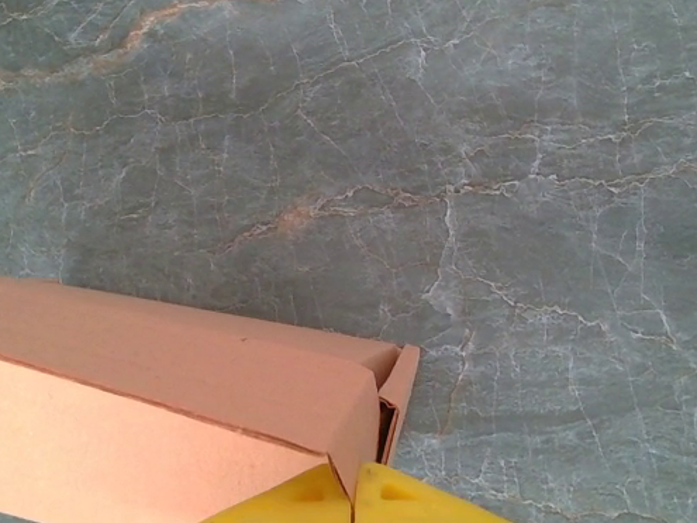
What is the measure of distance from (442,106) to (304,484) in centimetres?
17.4

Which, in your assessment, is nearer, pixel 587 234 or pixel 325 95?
pixel 587 234

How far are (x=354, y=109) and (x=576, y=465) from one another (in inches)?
6.33

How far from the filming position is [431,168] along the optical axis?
0.22 metres

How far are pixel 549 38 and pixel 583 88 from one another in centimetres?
2.4

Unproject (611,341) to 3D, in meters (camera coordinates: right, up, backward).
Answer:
(0.096, -0.029, -0.197)

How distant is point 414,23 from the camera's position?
227mm

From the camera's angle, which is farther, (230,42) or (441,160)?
(230,42)

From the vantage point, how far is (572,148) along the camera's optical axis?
0.21 m

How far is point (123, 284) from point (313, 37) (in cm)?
13.2

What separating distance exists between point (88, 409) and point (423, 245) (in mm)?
139

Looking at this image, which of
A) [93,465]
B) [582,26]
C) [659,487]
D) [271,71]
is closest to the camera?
[93,465]

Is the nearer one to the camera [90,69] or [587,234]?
[587,234]

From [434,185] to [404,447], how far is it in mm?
101

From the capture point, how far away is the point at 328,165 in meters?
0.23

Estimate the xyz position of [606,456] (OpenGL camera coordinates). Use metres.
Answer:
(0.092, -0.070, -0.192)

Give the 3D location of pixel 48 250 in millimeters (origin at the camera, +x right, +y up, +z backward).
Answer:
(-133, 5, -244)

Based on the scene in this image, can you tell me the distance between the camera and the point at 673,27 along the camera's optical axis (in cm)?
20.7

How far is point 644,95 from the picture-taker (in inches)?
8.12

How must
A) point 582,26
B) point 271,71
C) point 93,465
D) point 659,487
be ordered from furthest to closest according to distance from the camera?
point 271,71, point 582,26, point 659,487, point 93,465

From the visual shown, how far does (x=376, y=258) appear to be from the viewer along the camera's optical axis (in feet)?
0.71

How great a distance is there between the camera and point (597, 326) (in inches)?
7.82

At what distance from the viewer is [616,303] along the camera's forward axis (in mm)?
199
